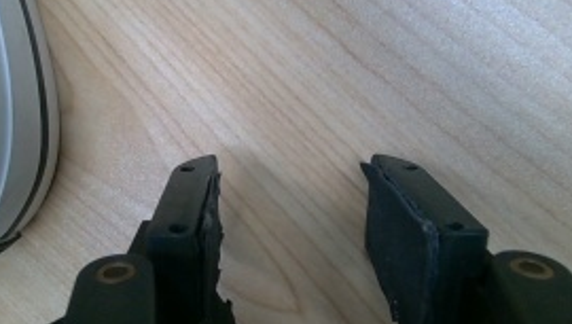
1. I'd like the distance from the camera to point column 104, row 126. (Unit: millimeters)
112 millimeters
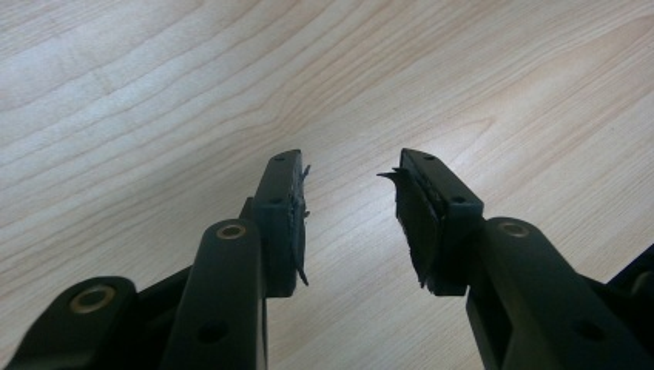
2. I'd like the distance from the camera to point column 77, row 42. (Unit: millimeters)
143 millimeters
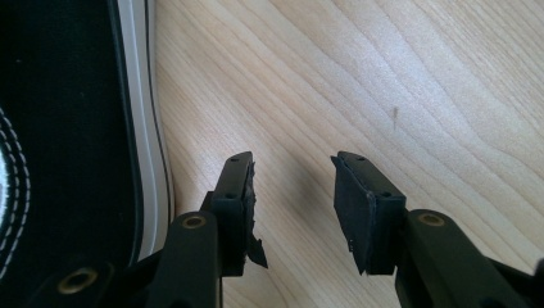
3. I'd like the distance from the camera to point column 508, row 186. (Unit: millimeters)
124 millimeters
